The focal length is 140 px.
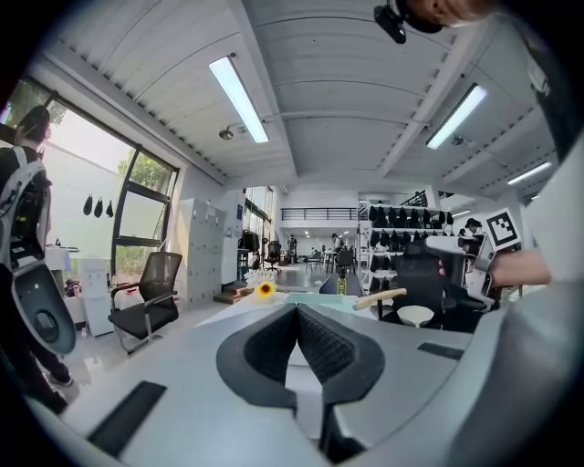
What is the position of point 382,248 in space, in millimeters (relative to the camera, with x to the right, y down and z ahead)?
(1539, 230, 2159)

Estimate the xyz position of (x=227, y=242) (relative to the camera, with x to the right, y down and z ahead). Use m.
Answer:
(-1.482, 0.152, 2.885)

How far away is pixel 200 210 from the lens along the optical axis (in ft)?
6.89

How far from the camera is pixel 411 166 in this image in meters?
2.33

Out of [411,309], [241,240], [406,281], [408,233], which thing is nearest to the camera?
[411,309]

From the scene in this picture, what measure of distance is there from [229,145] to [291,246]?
3910 millimetres

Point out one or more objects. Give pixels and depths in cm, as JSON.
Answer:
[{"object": "pan", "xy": [321, 300], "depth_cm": 44.6}]

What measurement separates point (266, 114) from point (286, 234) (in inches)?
172.98

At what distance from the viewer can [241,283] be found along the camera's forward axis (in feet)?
10.17

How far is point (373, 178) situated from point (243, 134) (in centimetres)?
278.5

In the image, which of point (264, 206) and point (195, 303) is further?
point (264, 206)

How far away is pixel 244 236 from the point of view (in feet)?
14.01

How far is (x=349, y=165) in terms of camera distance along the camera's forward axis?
2.70 m

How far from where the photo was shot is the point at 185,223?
1924mm

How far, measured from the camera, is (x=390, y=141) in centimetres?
182.0

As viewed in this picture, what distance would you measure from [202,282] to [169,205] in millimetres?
1573

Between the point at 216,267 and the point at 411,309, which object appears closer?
the point at 411,309

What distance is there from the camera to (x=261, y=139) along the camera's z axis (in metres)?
1.63
